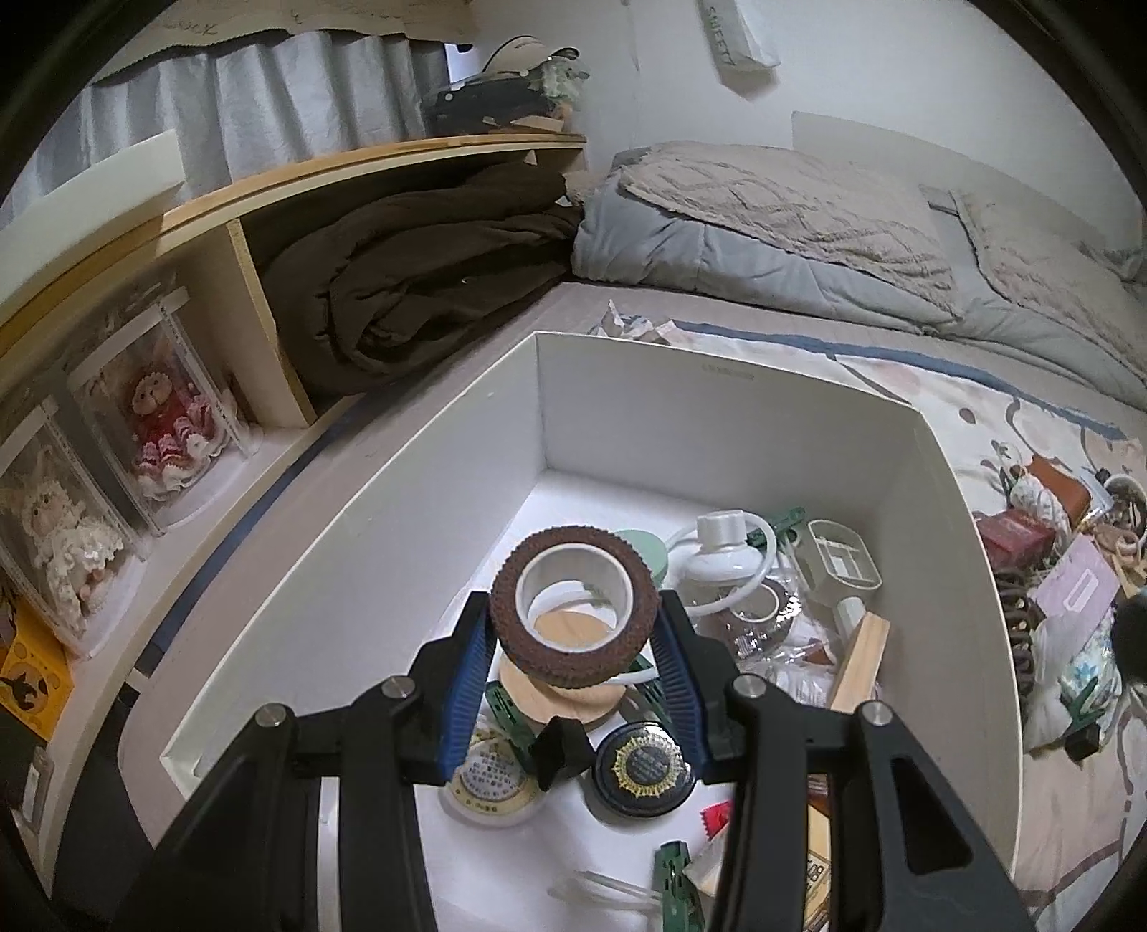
the brown tape roll near (551, 664) breadth: 4.0 cm
the white inner core near (579, 564) distance from viewpoint: 11.8 cm
the brown tape roll near (551, 664) depth from viewpoint: 9.7 cm
the white cardboard box near (615, 435) distance from viewpoint: 30.6 cm
